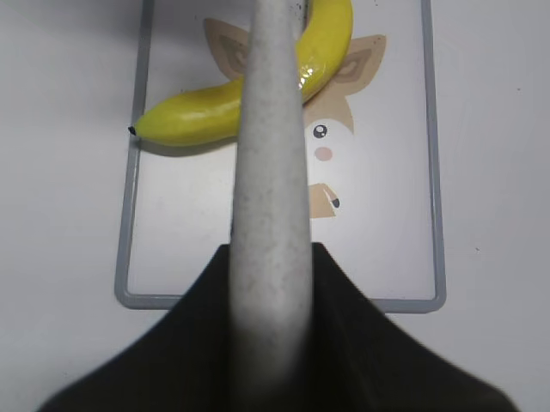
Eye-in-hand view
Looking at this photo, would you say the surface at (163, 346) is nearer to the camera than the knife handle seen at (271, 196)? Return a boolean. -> True
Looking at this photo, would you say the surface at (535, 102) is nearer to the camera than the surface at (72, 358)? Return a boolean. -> False
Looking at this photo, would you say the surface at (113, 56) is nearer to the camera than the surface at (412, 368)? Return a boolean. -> False
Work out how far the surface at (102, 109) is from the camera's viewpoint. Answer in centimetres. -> Around 29.8 cm.
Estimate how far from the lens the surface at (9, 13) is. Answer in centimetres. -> I'd say 30.4 cm.
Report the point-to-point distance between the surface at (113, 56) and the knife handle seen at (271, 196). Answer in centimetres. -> I get 26.2 cm.
